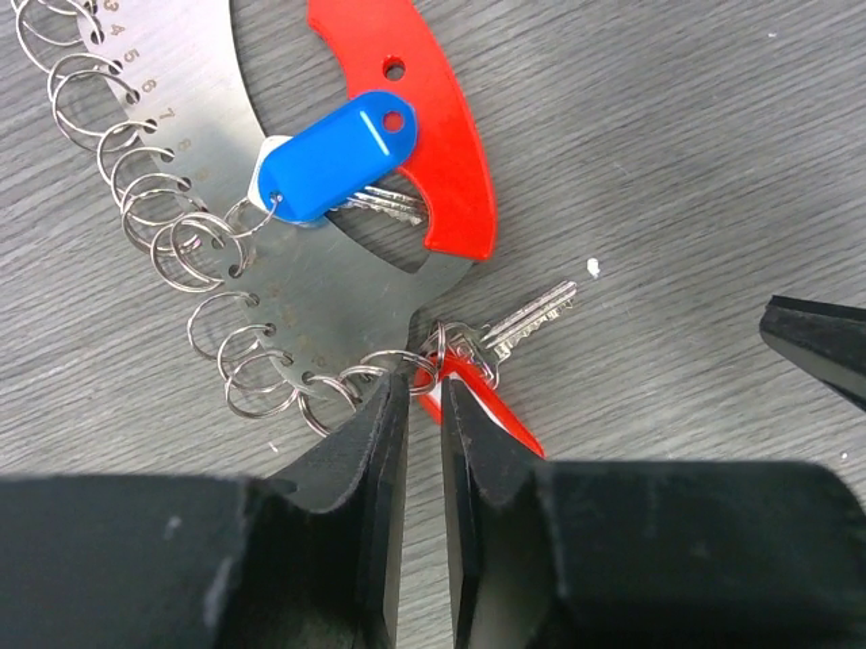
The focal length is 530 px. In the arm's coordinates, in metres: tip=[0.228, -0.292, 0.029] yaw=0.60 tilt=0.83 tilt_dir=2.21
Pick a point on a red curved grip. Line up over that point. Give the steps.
Red curved grip: pixel (374, 37)
Where the gripper would land: (424, 386)
Offset right in the picture ≈ -0.014 m
Offset up in the picture ≈ 0.099 m
Picture right, in the arm's axes = (cos(yaw), sin(yaw)) = (cos(0.60), sin(0.60)) = (0.825, 0.565)
Picture up, in the arm's axes = (-sin(yaw), cos(yaw)) = (-0.565, 0.825)
Move = offset right * picture right + offset up * picture up = -0.014 * (0.825, 0.565) + 0.099 * (-0.565, 0.825) = (-0.067, 0.074) m
Target = tip + move = (0.228, -0.292) + (-0.067, 0.074) = (0.161, -0.218) m
Length of the move = sqrt((-0.067)^2 + 0.074^2) = 0.100 m
Lined up to begin with (within 0.02 m)? 0.100 >= 0.02, so no
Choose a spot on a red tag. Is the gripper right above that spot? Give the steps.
Red tag: pixel (455, 368)
Where the gripper would land: (424, 386)
Offset right in the picture ≈ 0.010 m
Offset up in the picture ≈ 0.005 m
Picture right, in the arm's axes = (cos(yaw), sin(yaw)) = (cos(0.60), sin(0.60)) = (0.825, 0.565)
Picture up, in the arm's axes = (-sin(yaw), cos(yaw)) = (-0.565, 0.825)
Move = offset right * picture right + offset up * picture up = 0.010 * (0.825, 0.565) + 0.005 * (-0.565, 0.825) = (0.005, 0.010) m
Target = tip + move = (0.228, -0.292) + (0.005, 0.010) = (0.233, -0.282) m
Length of the move = sqrt(0.005^2 + 0.010^2) = 0.011 m
Lined up (within 0.02 m)? 0.011 < 0.02, so yes
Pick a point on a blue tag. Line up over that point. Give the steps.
Blue tag: pixel (353, 148)
Where the gripper would land: (424, 386)
Offset right in the picture ≈ -0.018 m
Offset up in the picture ≈ 0.067 m
Picture right, in the arm's axes = (cos(yaw), sin(yaw)) = (cos(0.60), sin(0.60)) = (0.825, 0.565)
Picture up, in the arm's axes = (-sin(yaw), cos(yaw)) = (-0.565, 0.825)
Move = offset right * picture right + offset up * picture up = -0.018 * (0.825, 0.565) + 0.067 * (-0.565, 0.825) = (-0.053, 0.045) m
Target = tip + move = (0.228, -0.292) + (-0.053, 0.045) = (0.175, -0.247) m
Length of the move = sqrt((-0.053)^2 + 0.045^2) = 0.070 m
Lined up to begin with (within 0.02 m)? 0.070 >= 0.02, so no
